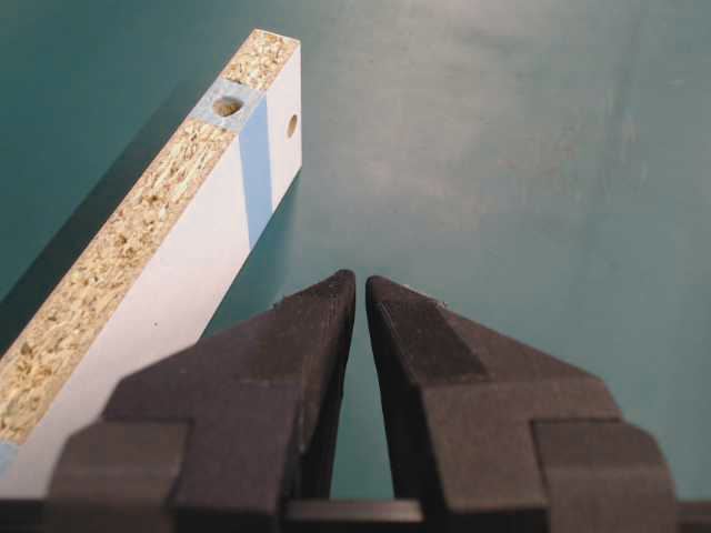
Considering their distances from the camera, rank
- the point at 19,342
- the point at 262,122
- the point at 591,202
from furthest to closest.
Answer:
1. the point at 591,202
2. the point at 262,122
3. the point at 19,342

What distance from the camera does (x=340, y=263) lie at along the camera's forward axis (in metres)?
0.231

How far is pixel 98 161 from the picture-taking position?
25.6 centimetres

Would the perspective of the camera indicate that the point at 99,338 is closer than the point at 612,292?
Yes

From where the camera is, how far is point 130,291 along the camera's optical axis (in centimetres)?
16.5

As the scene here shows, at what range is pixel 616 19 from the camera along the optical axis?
0.300m

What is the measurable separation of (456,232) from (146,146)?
0.388 ft

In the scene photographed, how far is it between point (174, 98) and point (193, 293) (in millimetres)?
108

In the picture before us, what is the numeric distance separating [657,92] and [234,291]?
181mm

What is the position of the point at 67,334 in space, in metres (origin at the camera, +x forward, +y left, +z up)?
(0.157, 0.061, -0.016)

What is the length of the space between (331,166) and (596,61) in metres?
0.119

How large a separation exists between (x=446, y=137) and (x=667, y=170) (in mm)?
79

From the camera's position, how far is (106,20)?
300mm

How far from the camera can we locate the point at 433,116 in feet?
0.884

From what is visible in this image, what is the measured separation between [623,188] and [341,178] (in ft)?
0.326

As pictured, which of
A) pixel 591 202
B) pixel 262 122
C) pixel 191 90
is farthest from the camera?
pixel 191 90

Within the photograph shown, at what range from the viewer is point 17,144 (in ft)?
0.851

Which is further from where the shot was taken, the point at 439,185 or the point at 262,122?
the point at 439,185

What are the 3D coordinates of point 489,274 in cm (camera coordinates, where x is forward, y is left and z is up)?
(22.8, -4.7, -0.4)

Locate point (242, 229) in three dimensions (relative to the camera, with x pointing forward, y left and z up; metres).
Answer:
(0.220, 0.031, 0.010)

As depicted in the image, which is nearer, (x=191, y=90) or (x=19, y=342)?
(x=19, y=342)

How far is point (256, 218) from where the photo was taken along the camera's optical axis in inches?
9.01

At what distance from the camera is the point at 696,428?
18.5 cm
